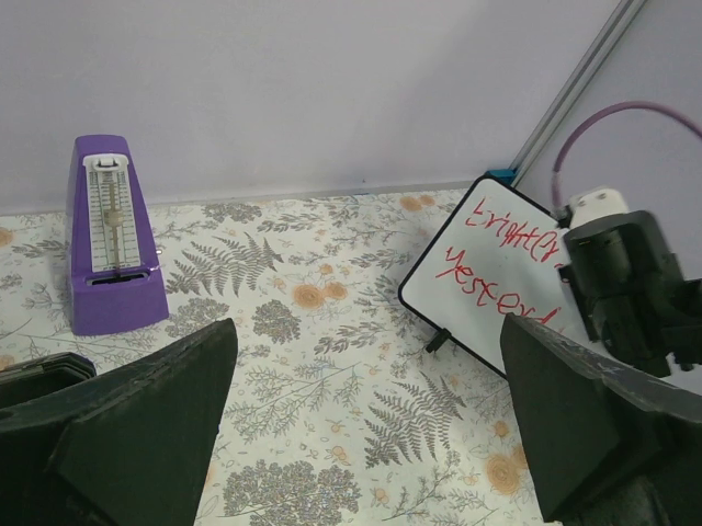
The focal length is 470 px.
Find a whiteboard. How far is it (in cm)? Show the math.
Location: (484, 276)
Opposite edges: (439, 232), (584, 335)
Span in the image = √((584 − 439)² + (335 − 232)²) = 178 px
Actual span ≈ 22.3 cm
Distance from the camera = focal length × actual span ÷ span in the image = 470 × 22.3 ÷ 178 = 58.9 cm
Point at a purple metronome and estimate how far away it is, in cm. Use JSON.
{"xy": [115, 274], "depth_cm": 45.3}
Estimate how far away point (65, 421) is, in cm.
6.7
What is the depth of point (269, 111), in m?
0.605
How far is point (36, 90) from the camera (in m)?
0.463
